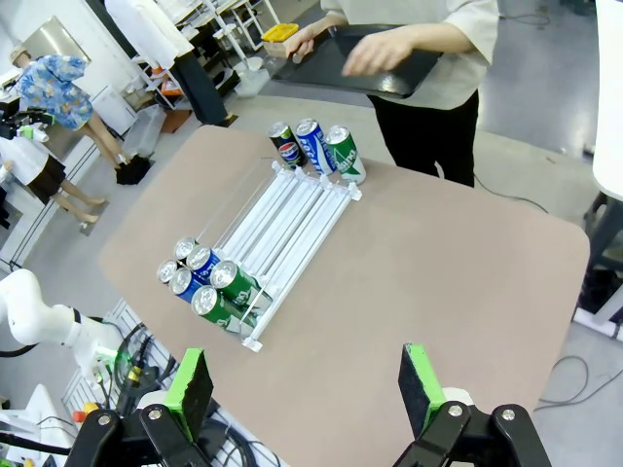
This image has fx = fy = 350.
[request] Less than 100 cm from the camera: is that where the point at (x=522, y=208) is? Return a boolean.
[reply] True
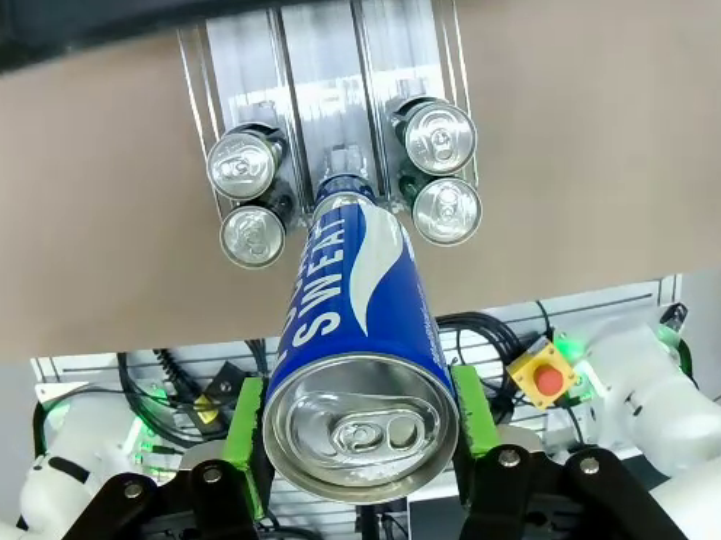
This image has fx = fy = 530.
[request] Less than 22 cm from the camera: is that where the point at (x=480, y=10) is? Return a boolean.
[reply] False
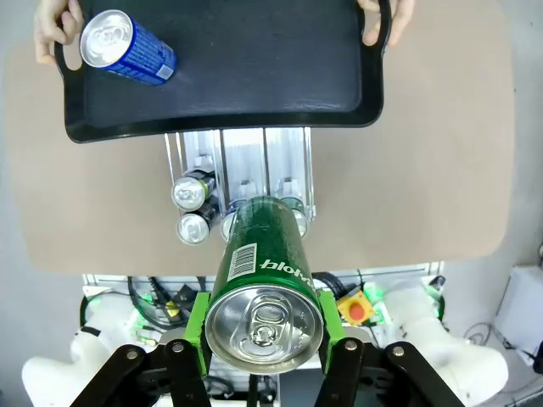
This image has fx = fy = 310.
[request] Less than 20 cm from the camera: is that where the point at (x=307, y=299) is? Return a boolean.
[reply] True
